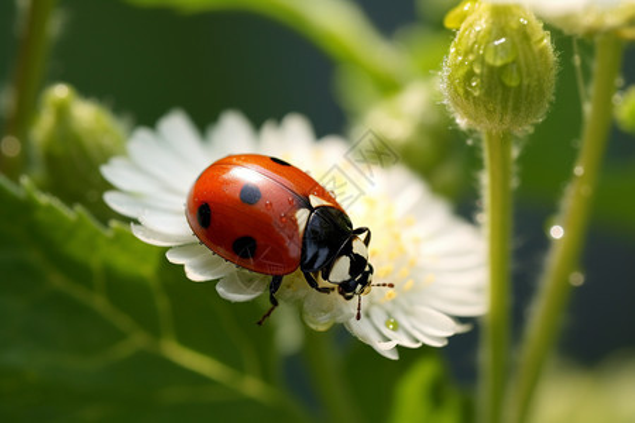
Roughly how long would you say the white daisy flower at (370,202) is?
Roughly 1.6 centimetres.

What's the distance from my viewpoint to the green flower bud at (75,147)?
6.3 centimetres or so.

